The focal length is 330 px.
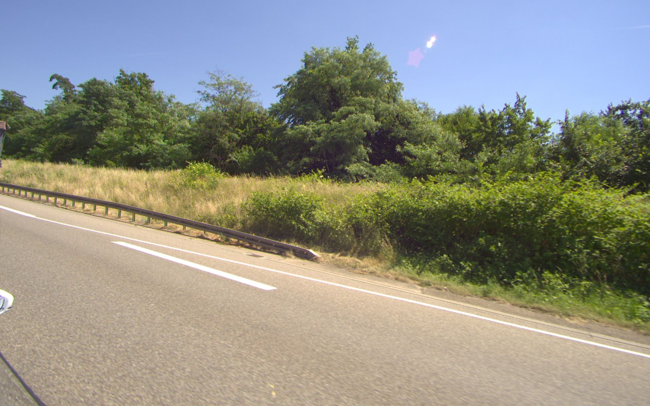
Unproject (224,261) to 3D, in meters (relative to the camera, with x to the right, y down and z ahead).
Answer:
(-2.69, 1.26, 8.85)

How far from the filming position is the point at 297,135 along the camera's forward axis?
2453 centimetres

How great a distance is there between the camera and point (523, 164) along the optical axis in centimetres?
1861

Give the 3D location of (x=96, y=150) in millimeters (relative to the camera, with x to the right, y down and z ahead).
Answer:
(-30531, -7878, 44446)

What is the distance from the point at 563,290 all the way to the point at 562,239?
1.42 meters

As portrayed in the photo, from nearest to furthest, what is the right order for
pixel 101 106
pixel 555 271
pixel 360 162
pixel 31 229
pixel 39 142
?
pixel 555 271 → pixel 31 229 → pixel 360 162 → pixel 101 106 → pixel 39 142

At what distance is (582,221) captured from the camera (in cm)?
940

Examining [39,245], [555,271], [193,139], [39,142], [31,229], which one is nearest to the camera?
[39,245]

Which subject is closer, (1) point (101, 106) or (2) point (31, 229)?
(2) point (31, 229)

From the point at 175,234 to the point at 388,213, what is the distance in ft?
28.2

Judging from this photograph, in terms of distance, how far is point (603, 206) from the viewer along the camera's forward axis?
9243 millimetres

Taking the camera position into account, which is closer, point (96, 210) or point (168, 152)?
point (96, 210)

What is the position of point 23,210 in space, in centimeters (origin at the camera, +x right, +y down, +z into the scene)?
(-1441, -9, 1587)

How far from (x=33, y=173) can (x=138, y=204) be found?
2102 centimetres

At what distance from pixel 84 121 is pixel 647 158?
58745 mm

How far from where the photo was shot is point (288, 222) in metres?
12.9

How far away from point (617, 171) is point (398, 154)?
1767cm

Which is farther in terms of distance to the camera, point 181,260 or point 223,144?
point 223,144

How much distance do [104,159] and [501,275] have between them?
51679 mm

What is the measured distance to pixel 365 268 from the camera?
990 centimetres

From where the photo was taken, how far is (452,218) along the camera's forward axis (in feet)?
35.5

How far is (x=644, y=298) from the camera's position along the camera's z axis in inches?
308

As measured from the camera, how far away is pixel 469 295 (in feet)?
26.4
